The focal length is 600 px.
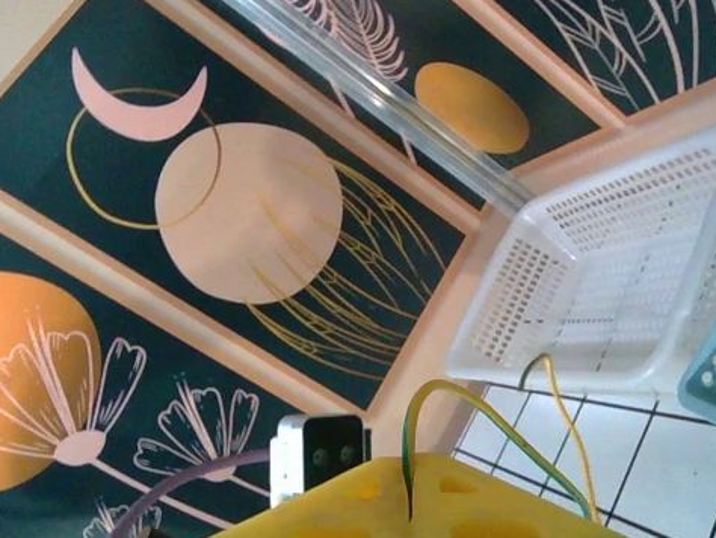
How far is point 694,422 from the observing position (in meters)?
0.48

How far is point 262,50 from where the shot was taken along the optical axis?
84.7 cm

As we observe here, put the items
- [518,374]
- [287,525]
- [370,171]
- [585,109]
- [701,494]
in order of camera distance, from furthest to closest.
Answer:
1. [370,171]
2. [585,109]
3. [518,374]
4. [701,494]
5. [287,525]

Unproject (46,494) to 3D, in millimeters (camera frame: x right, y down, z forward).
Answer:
(-370, 268, 727)

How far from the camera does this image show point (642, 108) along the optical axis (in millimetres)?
635

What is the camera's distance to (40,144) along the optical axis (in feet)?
2.48

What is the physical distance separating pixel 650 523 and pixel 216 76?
0.73 meters

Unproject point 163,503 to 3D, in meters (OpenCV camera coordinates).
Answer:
(-0.244, 0.296, 0.765)

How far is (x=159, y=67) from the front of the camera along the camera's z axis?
0.81 metres

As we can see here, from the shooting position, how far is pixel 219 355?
2.625 ft

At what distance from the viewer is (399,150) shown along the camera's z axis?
2.941ft

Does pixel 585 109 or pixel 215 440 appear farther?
pixel 215 440

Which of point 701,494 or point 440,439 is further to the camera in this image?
point 440,439

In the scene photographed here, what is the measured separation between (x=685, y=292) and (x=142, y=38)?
2.365ft

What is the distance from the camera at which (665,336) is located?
16.67 inches

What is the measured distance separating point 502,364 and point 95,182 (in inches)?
22.06

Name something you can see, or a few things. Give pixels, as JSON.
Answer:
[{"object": "yellow-green wire", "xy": [505, 429]}]

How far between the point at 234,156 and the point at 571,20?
462 millimetres
